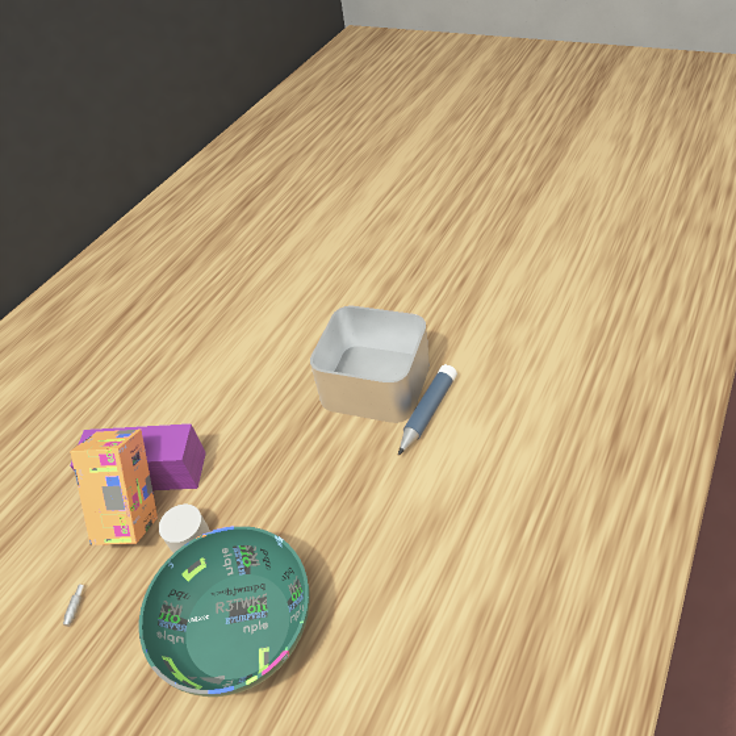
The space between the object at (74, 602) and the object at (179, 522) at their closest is 7.6 cm.
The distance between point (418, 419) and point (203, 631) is 26.5 cm.
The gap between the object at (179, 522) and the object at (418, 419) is 18.5 cm.
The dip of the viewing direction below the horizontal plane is 47 deg.
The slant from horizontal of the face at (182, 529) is 0 deg.
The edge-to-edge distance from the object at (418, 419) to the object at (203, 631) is 14.1 cm.
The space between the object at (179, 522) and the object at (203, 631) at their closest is 1.9 cm.
